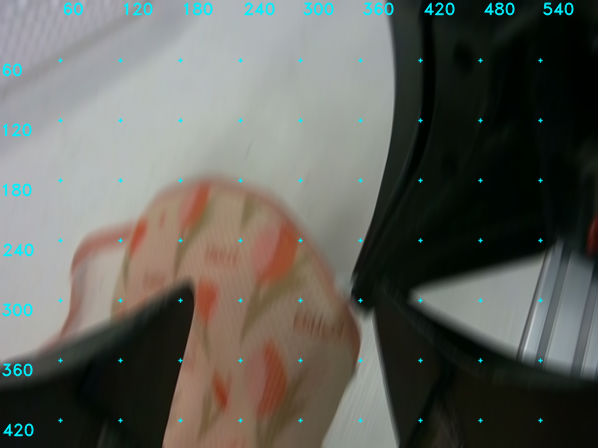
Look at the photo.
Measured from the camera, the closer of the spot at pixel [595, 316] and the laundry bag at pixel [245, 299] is the laundry bag at pixel [245, 299].
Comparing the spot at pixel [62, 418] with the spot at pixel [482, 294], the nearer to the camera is the spot at pixel [62, 418].
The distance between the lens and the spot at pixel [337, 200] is 322 mm.
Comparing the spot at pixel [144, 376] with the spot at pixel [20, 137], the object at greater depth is the spot at pixel [20, 137].
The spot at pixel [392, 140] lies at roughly 138 mm from the camera.
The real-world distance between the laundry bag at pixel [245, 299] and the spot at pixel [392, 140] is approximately 94 mm.
